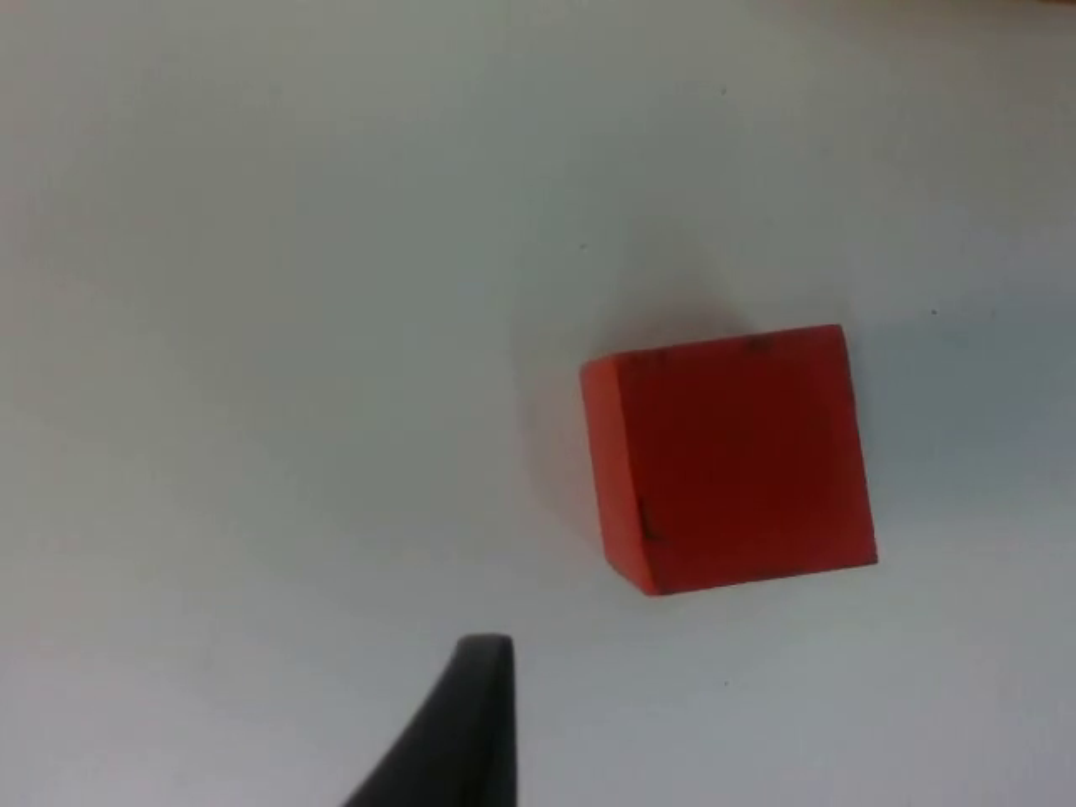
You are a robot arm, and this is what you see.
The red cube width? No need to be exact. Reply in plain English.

I'd put it at 6 cm.

